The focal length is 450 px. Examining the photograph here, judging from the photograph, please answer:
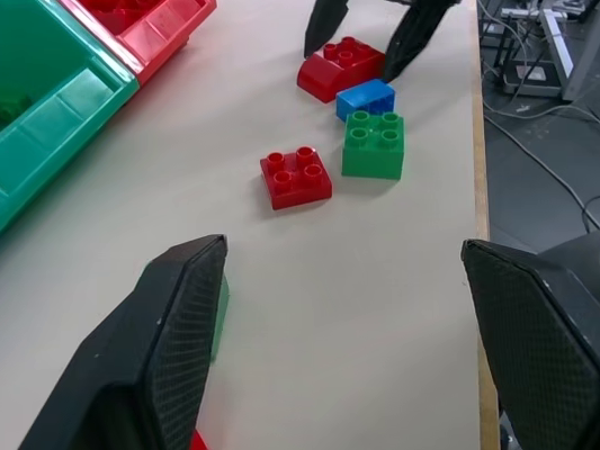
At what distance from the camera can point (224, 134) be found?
0.901ft

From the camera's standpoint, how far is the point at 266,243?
0.696 feet

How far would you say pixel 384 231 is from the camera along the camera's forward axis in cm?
21.1

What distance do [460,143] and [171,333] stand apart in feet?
0.736

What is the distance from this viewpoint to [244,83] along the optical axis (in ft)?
1.028

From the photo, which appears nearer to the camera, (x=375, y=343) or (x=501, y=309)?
(x=501, y=309)

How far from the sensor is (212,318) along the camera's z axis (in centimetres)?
9.2

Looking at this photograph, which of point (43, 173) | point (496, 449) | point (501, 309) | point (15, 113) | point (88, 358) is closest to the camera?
point (88, 358)

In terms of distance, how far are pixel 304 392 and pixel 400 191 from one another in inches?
4.58

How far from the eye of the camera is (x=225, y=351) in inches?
6.84

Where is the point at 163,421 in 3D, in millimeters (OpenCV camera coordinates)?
(-20, 29, 65)

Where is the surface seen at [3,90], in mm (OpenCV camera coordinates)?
(-194, -89, 293)

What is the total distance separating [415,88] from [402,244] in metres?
0.138

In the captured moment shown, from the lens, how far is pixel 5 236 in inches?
8.92

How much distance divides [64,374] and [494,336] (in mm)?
76

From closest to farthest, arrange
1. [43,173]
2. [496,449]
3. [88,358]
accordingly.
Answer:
[88,358] → [496,449] → [43,173]

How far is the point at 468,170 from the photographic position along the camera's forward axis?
23.6 cm

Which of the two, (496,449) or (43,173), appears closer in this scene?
(496,449)

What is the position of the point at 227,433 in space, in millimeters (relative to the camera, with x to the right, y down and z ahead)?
(-25, 72, 152)

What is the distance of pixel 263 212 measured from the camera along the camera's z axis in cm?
22.7

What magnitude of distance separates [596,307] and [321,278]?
13.3cm

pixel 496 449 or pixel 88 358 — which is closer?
pixel 88 358

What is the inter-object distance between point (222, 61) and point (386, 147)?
0.172m
